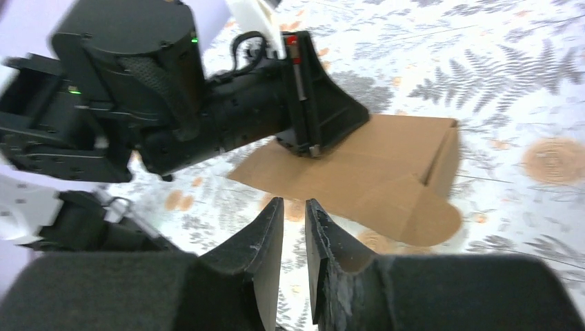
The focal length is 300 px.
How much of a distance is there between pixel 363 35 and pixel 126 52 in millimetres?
408

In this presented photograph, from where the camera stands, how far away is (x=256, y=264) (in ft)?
0.236

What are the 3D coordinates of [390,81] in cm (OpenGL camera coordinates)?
(12.5, 11.6, -39.3)

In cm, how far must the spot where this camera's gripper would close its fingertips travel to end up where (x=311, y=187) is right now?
11.4

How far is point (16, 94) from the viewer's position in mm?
190

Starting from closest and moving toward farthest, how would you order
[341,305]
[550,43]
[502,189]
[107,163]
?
[341,305] < [107,163] < [502,189] < [550,43]

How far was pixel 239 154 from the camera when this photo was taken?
0.476 metres

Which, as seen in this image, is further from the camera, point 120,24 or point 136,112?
point 136,112

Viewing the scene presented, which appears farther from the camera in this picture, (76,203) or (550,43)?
(76,203)

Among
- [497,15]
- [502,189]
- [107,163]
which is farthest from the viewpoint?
[497,15]

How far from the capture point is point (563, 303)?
30mm

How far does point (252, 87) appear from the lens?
0.224 meters

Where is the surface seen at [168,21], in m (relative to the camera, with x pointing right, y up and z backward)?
(-0.065, 0.076, -0.153)

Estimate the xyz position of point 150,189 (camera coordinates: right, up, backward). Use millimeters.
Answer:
(-272, -38, -559)

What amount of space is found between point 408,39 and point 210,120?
1.095 ft

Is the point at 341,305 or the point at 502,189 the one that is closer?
the point at 341,305

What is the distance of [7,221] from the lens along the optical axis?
33.2 cm

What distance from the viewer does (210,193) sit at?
46.5 cm

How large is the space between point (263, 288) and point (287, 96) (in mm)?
169

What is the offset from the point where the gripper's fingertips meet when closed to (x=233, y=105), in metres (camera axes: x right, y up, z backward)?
(-0.044, 0.065, -0.068)

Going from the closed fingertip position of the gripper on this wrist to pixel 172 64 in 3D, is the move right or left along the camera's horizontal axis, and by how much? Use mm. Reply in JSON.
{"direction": "left", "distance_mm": 64}

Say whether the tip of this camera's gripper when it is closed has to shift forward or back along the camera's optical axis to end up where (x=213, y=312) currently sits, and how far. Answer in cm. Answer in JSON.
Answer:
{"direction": "back", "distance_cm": 10.4}

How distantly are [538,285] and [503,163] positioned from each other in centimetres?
29.2

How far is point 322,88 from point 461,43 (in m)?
0.228

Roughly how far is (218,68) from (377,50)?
38.8 cm

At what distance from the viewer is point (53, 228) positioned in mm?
357

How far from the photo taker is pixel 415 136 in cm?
25.6
